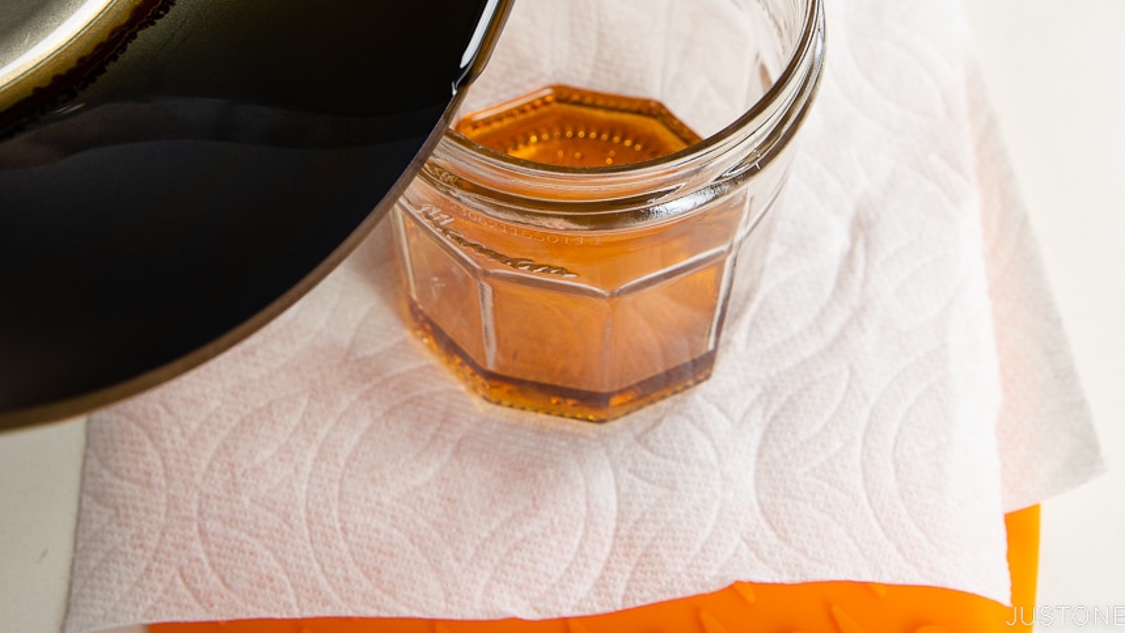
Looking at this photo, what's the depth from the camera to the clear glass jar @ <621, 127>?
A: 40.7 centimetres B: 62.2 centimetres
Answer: A
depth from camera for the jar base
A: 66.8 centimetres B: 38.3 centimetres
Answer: B
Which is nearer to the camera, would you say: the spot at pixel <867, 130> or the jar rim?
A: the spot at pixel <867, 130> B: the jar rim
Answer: B
